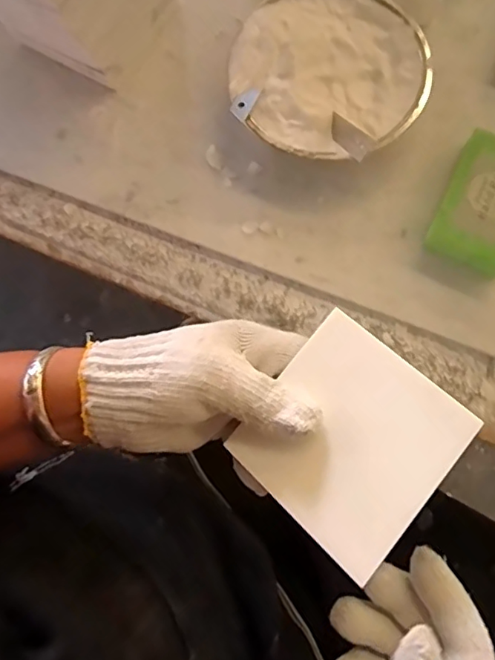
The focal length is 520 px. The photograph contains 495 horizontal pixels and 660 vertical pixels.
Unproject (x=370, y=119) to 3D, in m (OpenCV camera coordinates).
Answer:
(0.091, -0.157, 0.360)

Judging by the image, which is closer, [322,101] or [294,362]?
[294,362]

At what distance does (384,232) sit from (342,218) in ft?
0.11

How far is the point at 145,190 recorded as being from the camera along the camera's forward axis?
417mm

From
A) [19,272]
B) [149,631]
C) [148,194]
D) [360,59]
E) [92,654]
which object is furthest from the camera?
[19,272]

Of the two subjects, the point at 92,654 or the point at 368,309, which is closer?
the point at 92,654

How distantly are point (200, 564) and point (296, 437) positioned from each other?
17.2 cm

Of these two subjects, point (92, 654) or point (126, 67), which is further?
point (126, 67)

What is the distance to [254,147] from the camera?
39.9 centimetres

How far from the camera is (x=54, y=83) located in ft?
1.45

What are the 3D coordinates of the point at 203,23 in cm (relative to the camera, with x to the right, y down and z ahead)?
(-3.8, -26.4, 42.0)

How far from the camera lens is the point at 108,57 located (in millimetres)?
401

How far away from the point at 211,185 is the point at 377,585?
0.959 feet

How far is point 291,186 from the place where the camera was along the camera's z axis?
0.40 metres

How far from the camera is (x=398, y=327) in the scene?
1.230 ft

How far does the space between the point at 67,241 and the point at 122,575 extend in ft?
0.80

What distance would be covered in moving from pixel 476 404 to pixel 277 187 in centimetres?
22.1

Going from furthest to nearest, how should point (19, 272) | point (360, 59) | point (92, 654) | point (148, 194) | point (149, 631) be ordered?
point (19, 272), point (148, 194), point (360, 59), point (149, 631), point (92, 654)

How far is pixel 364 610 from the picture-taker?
31.0 centimetres

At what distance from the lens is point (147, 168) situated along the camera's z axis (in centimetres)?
41.9

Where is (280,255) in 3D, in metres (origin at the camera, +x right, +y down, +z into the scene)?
(0.026, -0.058, 0.389)

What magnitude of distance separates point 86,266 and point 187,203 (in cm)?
9.6

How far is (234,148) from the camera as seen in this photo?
40.3cm
